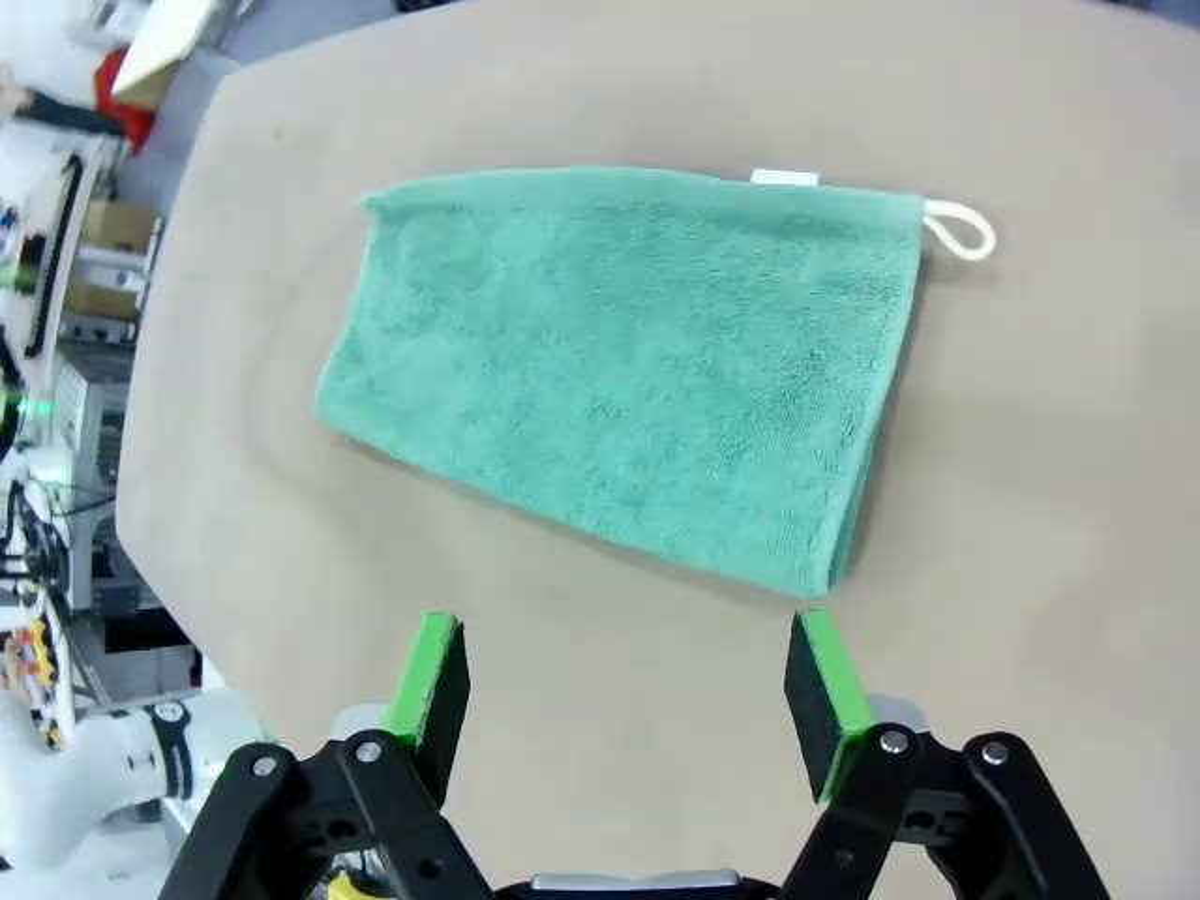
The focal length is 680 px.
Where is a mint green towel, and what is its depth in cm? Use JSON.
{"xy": [647, 355], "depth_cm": 31.1}
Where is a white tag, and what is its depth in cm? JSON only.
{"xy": [764, 177], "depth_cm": 29.1}
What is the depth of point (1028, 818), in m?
0.073
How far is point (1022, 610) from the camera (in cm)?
22.5
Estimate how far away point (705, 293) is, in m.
0.297
